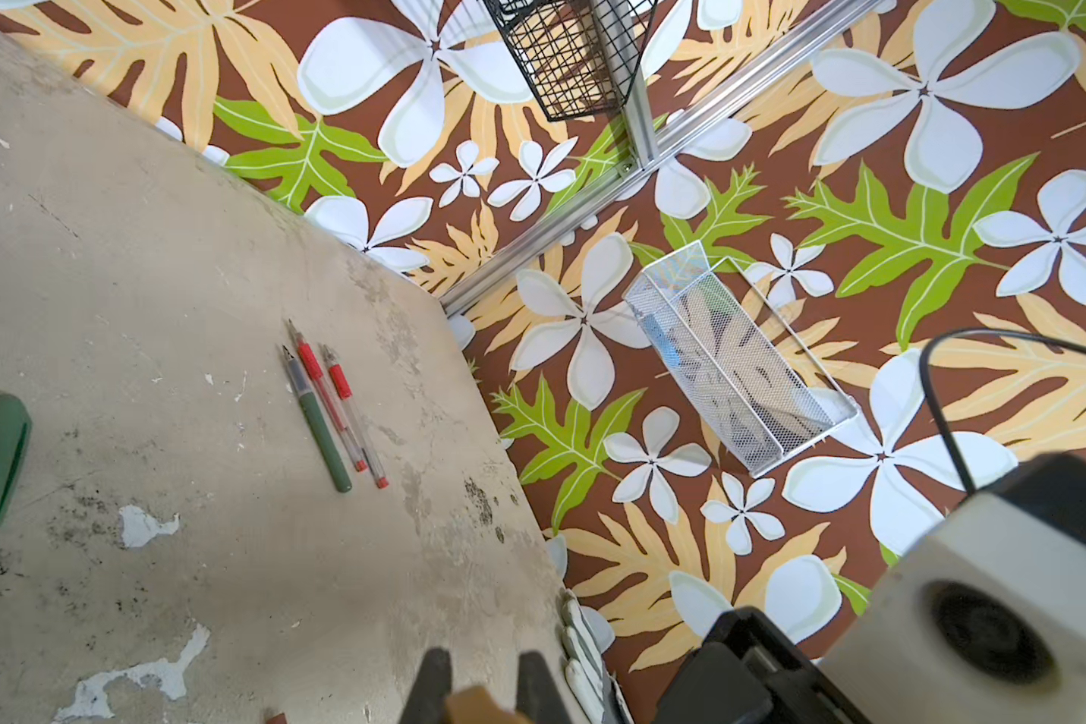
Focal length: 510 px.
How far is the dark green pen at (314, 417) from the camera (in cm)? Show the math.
Actual size ≈ 12.3 cm
Edges: (286, 346), (345, 491)
Apparent size = sqrt((345 - 286)^2 + (491 - 346)^2) = 157 px
Distance = focal length * actual size / apparent size = 510 * 12.3 / 157 = 40.0 cm
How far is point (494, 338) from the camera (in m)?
0.89
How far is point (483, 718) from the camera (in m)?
0.07
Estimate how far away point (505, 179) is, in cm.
72.2
